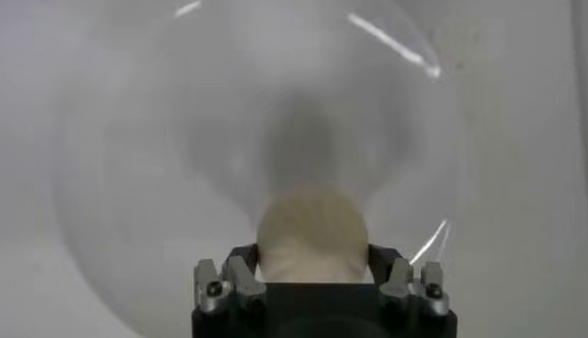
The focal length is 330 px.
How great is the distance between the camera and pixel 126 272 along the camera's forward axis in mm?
246

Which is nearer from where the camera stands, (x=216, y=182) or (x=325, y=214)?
(x=325, y=214)

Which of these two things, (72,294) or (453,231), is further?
(453,231)

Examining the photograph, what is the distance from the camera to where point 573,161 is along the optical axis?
29.7 cm

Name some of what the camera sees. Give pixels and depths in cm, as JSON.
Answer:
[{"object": "plate", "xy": [133, 168], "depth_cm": 25.4}, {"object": "pale round bun", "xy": [313, 235], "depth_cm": 21.9}]

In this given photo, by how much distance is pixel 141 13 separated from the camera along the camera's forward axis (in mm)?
246

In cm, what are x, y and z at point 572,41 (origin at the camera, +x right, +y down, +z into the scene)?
(25.6, -11.7, 30.1)

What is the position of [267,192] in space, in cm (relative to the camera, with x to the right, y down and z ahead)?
(-2.1, 1.9, 26.8)

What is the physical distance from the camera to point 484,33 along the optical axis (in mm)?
293

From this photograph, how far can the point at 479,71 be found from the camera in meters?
0.29

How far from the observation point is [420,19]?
0.943 feet

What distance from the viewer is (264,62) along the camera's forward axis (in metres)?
0.27

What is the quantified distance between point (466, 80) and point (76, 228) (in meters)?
0.34

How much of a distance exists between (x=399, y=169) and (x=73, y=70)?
27.2 cm

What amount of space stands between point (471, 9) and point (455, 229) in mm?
195

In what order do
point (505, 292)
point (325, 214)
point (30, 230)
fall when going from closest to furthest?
1. point (325, 214)
2. point (30, 230)
3. point (505, 292)

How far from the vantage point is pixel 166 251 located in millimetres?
255

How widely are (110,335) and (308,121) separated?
22.8 centimetres
